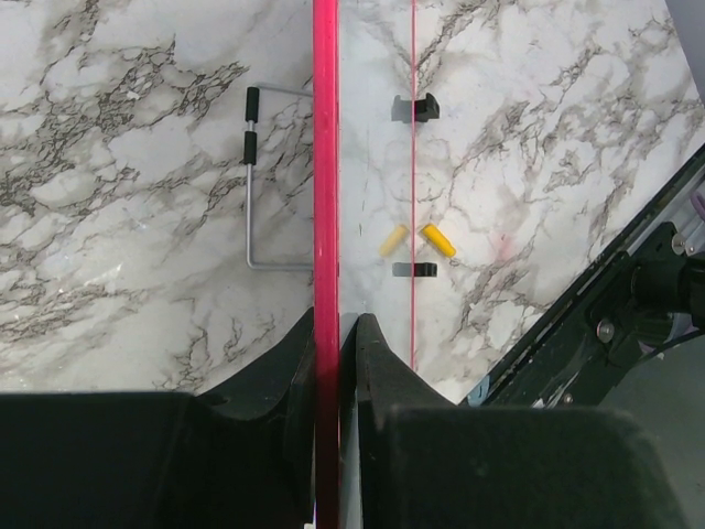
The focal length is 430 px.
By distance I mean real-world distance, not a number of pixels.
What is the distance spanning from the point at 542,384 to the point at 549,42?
393 mm

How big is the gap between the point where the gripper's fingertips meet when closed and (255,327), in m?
0.226

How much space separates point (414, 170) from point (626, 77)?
34.6 centimetres

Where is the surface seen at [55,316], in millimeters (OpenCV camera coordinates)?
(-212, 33, 302)

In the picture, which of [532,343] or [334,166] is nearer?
[334,166]

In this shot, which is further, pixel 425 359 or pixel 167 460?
pixel 425 359

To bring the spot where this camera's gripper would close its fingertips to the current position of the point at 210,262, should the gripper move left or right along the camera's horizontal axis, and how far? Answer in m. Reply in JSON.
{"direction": "left", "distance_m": 0.109}

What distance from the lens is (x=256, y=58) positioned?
0.354 meters

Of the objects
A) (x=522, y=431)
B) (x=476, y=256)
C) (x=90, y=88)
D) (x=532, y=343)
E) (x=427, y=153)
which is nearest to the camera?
(x=522, y=431)

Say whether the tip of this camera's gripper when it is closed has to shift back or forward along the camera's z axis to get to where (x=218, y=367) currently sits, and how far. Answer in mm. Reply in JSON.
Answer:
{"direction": "forward", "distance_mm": 200}

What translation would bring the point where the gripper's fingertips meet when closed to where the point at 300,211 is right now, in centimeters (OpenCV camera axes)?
(-4.1, -6.9, 22.3)

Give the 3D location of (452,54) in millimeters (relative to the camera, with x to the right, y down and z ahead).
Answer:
(98, -218, 434)

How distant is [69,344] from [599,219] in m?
0.567

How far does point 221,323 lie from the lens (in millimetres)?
349

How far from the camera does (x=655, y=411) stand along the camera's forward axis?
57.8 centimetres

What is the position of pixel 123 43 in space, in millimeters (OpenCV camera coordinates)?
(-170, -166, 314)

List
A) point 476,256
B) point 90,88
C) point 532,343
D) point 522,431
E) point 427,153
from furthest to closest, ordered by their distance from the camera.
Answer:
point 532,343, point 476,256, point 427,153, point 90,88, point 522,431

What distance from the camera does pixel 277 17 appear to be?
1.179 ft

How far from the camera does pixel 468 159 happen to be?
0.446m

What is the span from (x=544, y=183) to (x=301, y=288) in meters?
0.309

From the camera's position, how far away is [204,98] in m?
0.338

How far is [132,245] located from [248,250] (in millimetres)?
85

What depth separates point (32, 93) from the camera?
11.53 inches

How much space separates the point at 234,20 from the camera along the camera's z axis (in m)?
0.345

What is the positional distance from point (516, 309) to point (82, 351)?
0.413 metres

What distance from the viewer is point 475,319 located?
455 mm
